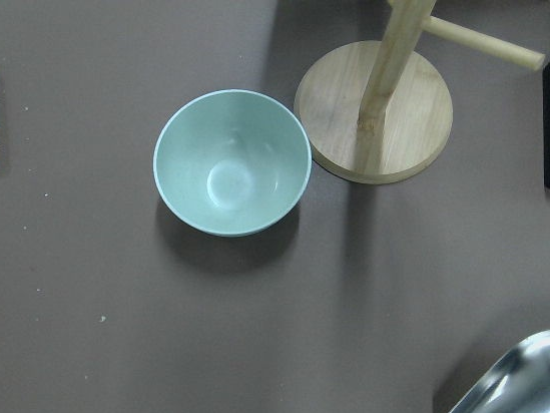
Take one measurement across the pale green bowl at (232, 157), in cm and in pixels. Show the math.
True size ≈ 13.1 cm
Edges: (178, 216), (286, 108)
Apparent size = sqrt((286 - 178)^2 + (216 - 108)^2) = 153 px
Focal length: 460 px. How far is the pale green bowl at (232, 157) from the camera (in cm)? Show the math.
Distance = focal length * true size / apparent size = 460 * 13.1 / 153 = 39.4 cm
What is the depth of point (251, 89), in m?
0.47
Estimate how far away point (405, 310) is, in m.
0.40
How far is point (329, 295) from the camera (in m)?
0.41
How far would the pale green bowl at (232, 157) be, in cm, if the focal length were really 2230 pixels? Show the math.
Distance = focal length * true size / apparent size = 2230 * 13.1 / 153 = 190.9 cm
